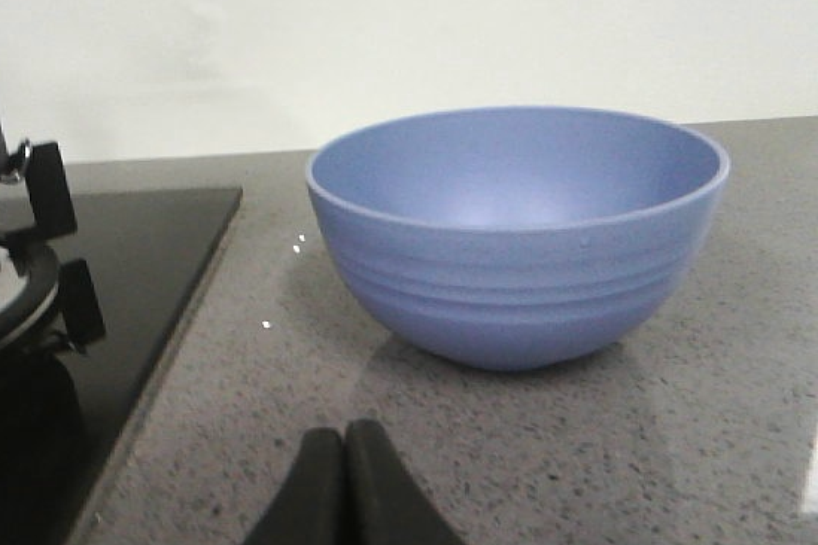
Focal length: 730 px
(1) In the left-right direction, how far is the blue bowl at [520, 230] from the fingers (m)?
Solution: right: 0.050 m
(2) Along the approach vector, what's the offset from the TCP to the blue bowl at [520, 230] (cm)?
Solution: 9.8 cm
